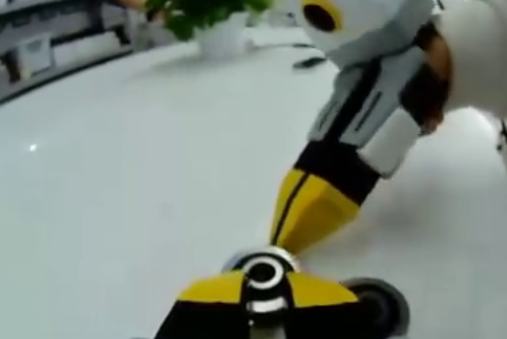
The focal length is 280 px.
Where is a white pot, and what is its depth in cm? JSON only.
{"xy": [224, 40], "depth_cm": 73.2}
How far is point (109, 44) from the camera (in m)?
2.21
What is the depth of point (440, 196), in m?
0.19
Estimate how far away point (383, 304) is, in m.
0.10
